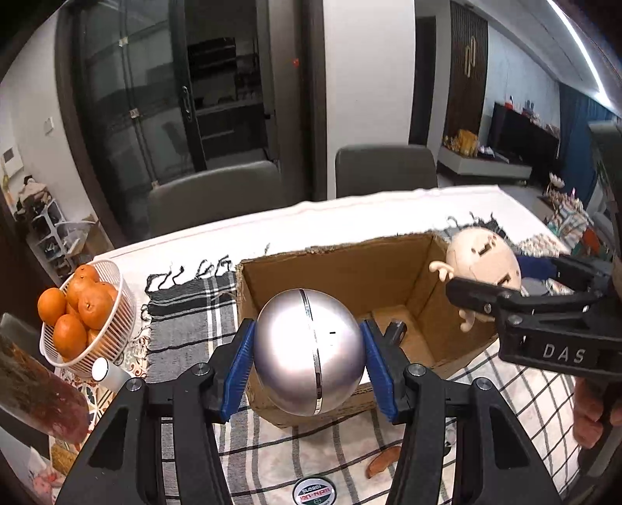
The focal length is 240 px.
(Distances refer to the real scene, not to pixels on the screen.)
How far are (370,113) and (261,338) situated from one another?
1.496m

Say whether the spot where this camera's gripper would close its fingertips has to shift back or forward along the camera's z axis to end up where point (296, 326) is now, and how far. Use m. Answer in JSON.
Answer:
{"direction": "back", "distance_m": 0.033}

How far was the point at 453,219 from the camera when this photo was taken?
0.540 metres

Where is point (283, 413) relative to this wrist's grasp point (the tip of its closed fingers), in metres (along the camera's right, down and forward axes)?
(-0.018, 0.074, 0.019)

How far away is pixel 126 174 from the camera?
112.4cm

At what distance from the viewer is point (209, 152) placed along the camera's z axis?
99.44 inches

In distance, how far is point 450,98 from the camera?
1810mm

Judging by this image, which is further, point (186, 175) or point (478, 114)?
point (478, 114)

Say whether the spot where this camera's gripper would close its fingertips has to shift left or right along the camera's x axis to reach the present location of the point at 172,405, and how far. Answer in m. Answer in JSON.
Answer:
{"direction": "left", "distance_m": 0.045}

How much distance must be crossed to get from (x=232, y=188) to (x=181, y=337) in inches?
14.82

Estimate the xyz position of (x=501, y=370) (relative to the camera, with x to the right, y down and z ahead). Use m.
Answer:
(0.306, 0.169, 0.257)

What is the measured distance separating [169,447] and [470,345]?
0.399m

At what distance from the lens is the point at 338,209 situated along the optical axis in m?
0.572

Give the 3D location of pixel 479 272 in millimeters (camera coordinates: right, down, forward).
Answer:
(108, 5, 123)

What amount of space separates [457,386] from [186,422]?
9.0cm

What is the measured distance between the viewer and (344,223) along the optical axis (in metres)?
0.533

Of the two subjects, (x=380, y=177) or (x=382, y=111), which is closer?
(x=380, y=177)

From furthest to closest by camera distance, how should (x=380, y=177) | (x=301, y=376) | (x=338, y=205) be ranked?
(x=380, y=177)
(x=338, y=205)
(x=301, y=376)

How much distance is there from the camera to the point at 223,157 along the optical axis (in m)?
2.624

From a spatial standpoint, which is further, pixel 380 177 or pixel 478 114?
pixel 478 114

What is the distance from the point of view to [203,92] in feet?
6.365

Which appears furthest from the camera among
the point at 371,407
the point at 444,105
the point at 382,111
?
the point at 444,105

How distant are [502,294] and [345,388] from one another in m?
0.090

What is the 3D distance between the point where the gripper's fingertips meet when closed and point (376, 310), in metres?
0.241

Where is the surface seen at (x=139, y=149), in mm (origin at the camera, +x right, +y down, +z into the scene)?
(-1022, -696, 1055)

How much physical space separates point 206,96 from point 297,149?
1.593 m

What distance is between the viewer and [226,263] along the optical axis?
45.2 centimetres
